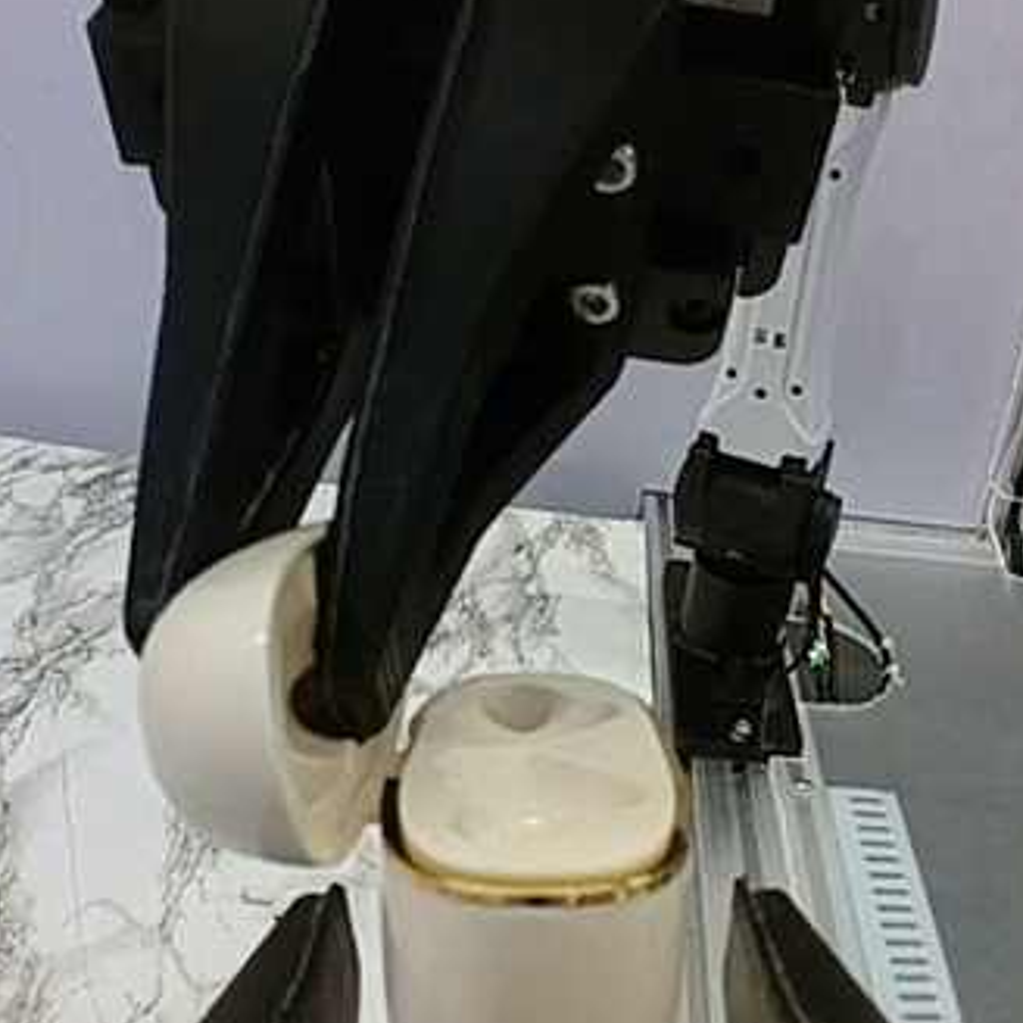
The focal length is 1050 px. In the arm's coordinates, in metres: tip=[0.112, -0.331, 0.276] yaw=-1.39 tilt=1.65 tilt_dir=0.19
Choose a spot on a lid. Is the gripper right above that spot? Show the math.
Lid: pixel (238, 703)
Where the gripper would land: (541, 942)
Error right in the picture ≈ -0.026 m
Error up in the picture ≈ -0.007 m (measured parallel to the ground, though from here the point appears above the landing spot)
Picture right, in the arm's axes = (cos(yaw), sin(yaw)) = (cos(-1.39), sin(-1.39)) = (0.180, -0.984)
Picture up, in the arm's axes = (-sin(yaw), cos(yaw)) = (0.984, 0.180)
Move = error right × picture right + error up × picture up = -0.026 × (0.180, -0.984) + (-0.007) × (0.984, 0.180) = (-0.012, 0.024) m
Target = tip + move = (0.112, -0.331) + (-0.012, 0.024) = (0.100, -0.307) m
Distance to move = √((-0.012)² + 0.024²) = 0.027 m
Lined up (within 0.02 m)? 0.027 ≥ 0.02, so no
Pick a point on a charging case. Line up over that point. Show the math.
Charging case: pixel (531, 874)
Where the gripper would land: (541, 942)
Error right in the picture ≈ -0.003 m
Error up in the picture ≈ -0.017 m (measured parallel to the ground, though from here the point appears above the landing spot)
Picture right, in the arm's axes = (cos(yaw), sin(yaw)) = (cos(-1.39), sin(-1.39)) = (0.180, -0.984)
Picture up, in the arm's axes = (-sin(yaw), cos(yaw)) = (0.984, 0.180)
Move = error right × picture right + error up × picture up = -0.003 × (0.180, -0.984) + (-0.017) × (0.984, 0.180) = (-0.017, 0.000) m
Target = tip + move = (0.112, -0.331) + (-0.017, 0.000) = (0.095, -0.331) m
Distance to move = √((-0.017)² + 0.000²) = 0.017 m
Lined up before the move (within 0.02 m)? 0.017 < 0.02, so yes
